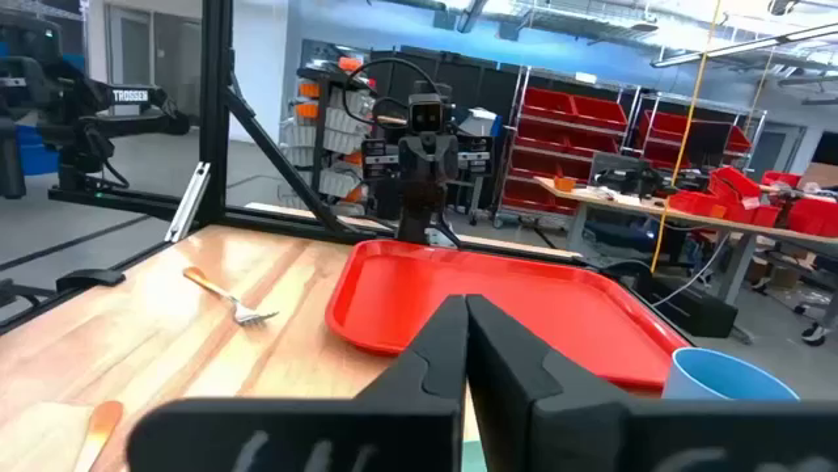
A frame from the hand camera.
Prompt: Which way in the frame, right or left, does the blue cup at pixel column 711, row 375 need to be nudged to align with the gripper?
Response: left

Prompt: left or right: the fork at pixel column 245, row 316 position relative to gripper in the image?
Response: left

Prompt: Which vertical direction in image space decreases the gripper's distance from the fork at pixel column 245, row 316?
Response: down

